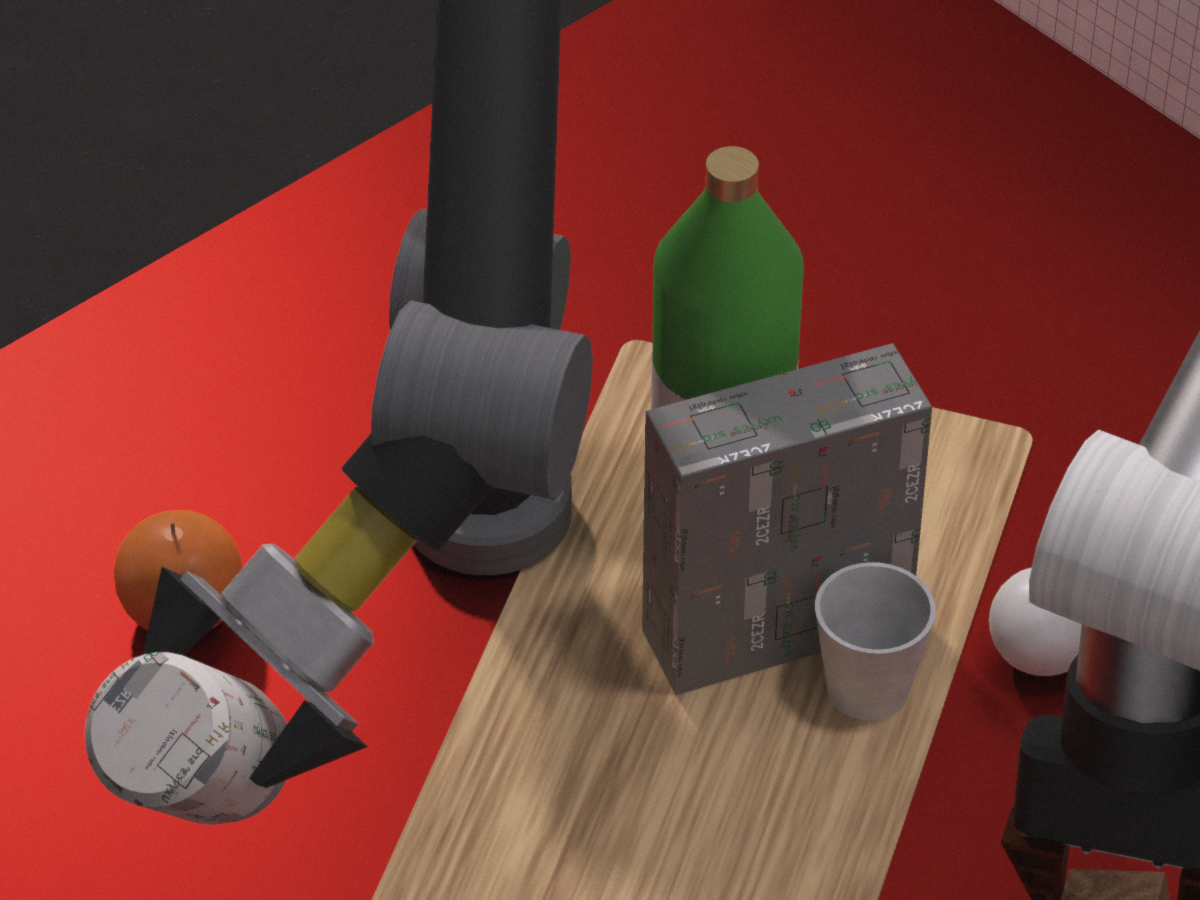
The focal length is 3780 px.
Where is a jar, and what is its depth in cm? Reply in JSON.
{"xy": [182, 739], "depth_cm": 179.4}
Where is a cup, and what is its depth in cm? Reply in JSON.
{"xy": [872, 637], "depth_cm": 229.9}
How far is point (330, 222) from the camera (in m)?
2.58
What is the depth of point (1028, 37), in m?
2.72
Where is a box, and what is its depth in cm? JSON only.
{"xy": [775, 508], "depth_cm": 220.1}
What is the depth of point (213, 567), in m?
2.28
